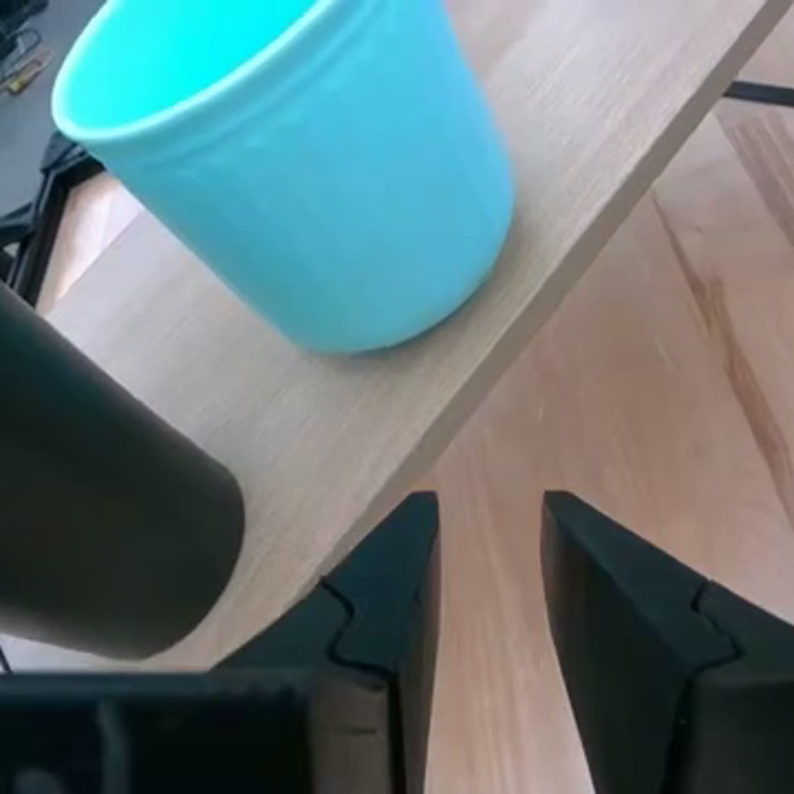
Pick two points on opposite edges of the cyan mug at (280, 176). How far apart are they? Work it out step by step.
Actual size: about 9.4 cm
Edge pixels: (120, 176), (510, 176)
Apparent size = 510 - 120 = 390 px
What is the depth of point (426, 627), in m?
0.08
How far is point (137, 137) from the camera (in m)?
0.13
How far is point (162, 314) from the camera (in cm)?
26.0
